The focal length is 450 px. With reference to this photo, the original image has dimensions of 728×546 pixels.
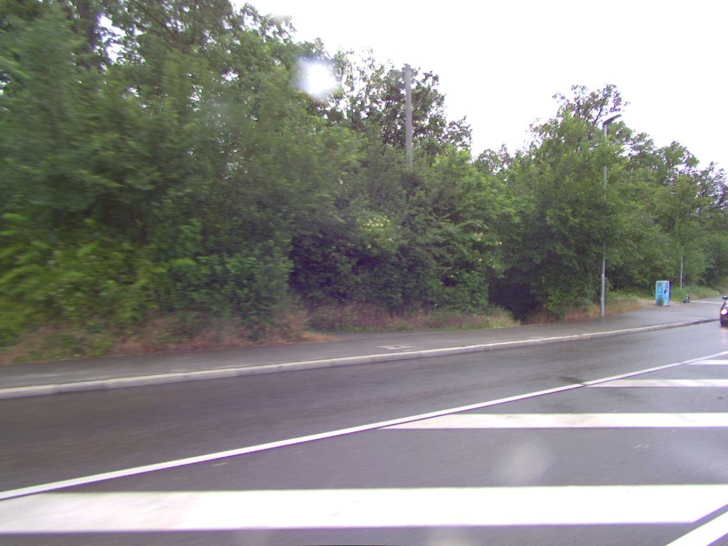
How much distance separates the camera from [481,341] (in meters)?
10.5

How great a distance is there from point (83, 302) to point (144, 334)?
125 cm

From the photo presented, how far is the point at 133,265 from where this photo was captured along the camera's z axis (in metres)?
9.21

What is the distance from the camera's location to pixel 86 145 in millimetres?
7488

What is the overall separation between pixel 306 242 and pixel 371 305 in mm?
2950

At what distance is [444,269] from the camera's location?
53.8 ft

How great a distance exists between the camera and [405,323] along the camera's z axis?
562 inches

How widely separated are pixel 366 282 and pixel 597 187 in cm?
962

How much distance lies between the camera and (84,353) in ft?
27.4

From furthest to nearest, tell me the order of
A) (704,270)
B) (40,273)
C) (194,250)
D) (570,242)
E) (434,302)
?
(704,270)
(570,242)
(434,302)
(194,250)
(40,273)

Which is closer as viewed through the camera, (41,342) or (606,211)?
(41,342)

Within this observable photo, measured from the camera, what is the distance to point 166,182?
9.71 meters

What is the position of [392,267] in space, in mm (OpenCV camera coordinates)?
(965, -163, 15024)

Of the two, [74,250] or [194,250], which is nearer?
[74,250]

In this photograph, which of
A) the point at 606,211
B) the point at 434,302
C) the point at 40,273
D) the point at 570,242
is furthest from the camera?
the point at 606,211

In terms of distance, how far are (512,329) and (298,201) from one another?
7146 millimetres

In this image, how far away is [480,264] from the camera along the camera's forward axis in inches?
646

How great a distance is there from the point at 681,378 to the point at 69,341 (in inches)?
419

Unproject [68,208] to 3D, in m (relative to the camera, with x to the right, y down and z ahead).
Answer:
(-5.93, -1.24, 8.84)

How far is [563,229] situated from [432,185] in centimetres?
526

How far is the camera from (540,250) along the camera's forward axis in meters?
18.9

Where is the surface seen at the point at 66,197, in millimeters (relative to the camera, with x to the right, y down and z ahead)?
(-5479, -1341, 8122)

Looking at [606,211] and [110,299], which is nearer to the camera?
[110,299]
